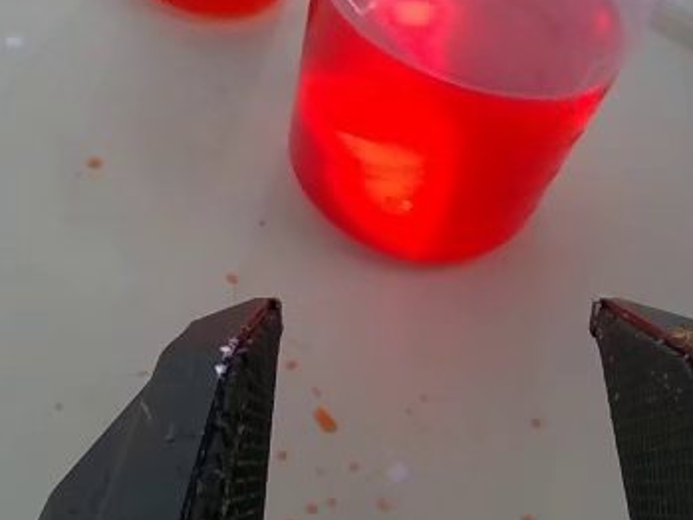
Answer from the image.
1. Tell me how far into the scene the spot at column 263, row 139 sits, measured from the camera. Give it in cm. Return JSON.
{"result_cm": 25.8}
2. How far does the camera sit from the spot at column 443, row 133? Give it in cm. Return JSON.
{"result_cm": 19.7}
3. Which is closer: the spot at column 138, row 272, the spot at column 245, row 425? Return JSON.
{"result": "spot at column 245, row 425"}
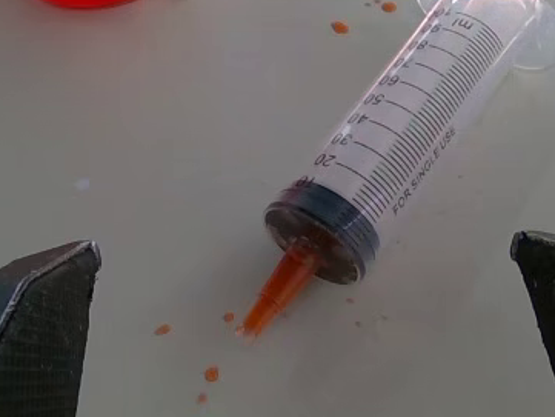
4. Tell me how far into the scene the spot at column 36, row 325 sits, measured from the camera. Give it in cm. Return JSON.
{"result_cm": 7.3}
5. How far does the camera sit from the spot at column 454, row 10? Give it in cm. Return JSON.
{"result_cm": 22.6}
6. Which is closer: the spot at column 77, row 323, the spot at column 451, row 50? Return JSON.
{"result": "spot at column 77, row 323"}
